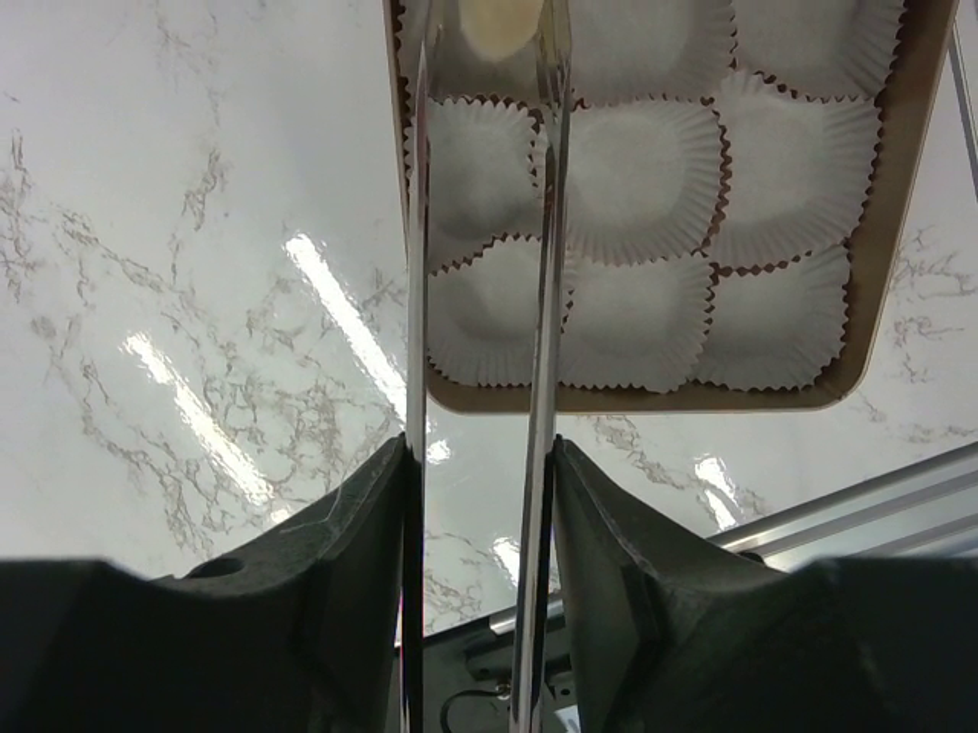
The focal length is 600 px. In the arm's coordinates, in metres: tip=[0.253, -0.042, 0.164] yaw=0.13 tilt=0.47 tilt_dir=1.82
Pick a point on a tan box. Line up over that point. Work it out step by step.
Tan box: at (864, 251)
Spot straight below the gripper: (498, 298)
Gap right in the image ≈ 0.150 m
Gap up in the image ≈ 0.027 m
Image right, in the arm's axes = (cos(yaw), sin(yaw)) = (cos(0.13), sin(0.13)) = (0.992, 0.130)
Image up, in the arm's axes = (-sin(yaw), cos(yaw)) = (-0.130, 0.992)
Move = gap right * image right + gap up * image up = 0.150 * (0.992, 0.130) + 0.027 * (-0.130, 0.992) = (0.145, 0.046) m
Target = tip + move = (0.253, -0.042) + (0.145, 0.046) = (0.398, 0.004) m
Length of the move = sqrt(0.145^2 + 0.046^2) = 0.152 m
Lined up already (within 0.02 m)? 0.152 >= 0.02, so no
